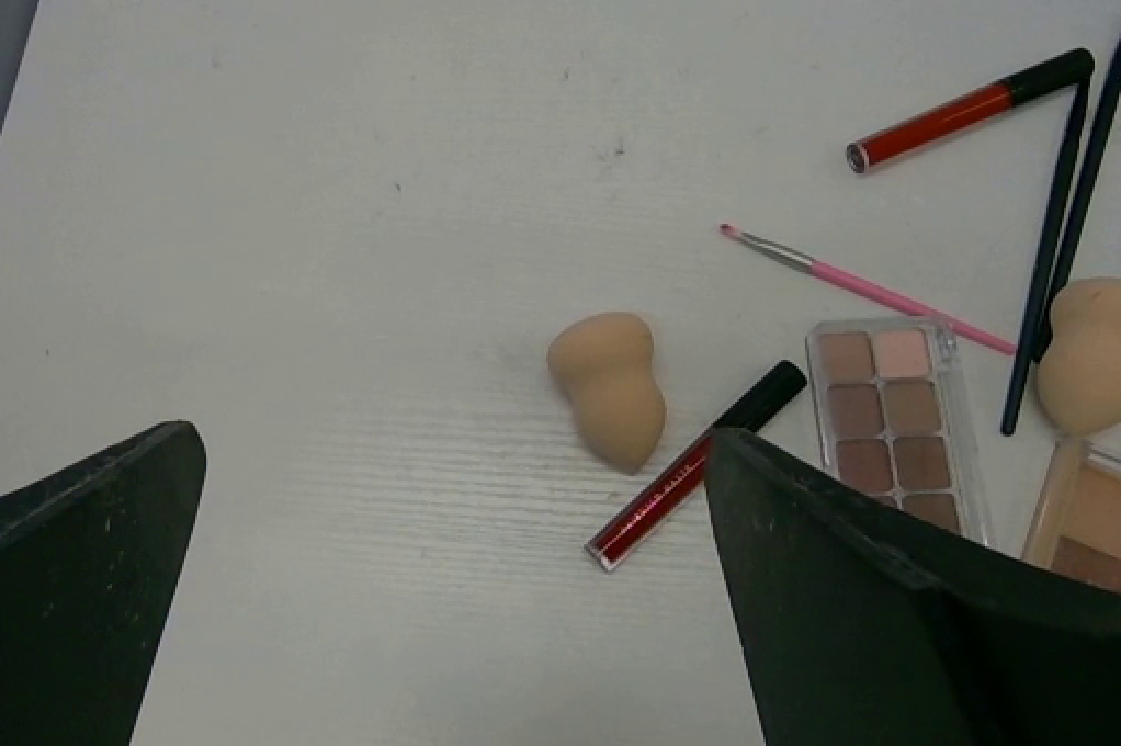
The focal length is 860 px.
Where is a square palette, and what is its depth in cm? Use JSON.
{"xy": [885, 376], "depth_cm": 32.1}
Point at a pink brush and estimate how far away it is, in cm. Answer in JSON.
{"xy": [788, 255], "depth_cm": 33.9}
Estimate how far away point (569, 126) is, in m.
0.37
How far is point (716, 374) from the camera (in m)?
0.33
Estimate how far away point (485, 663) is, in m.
0.31
